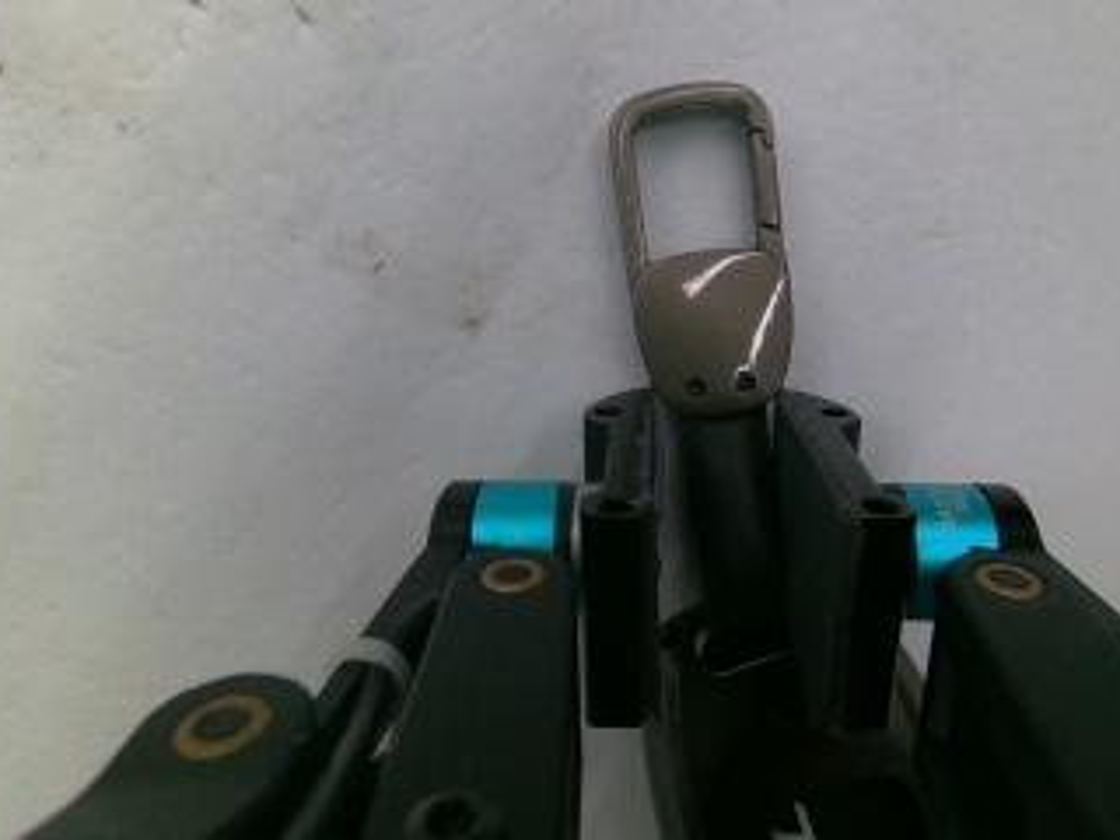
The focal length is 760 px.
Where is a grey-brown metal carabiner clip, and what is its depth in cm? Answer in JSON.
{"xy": [708, 295], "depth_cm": 8.6}
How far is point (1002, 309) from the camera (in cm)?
10.9
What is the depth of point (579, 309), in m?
0.107
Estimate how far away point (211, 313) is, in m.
0.105
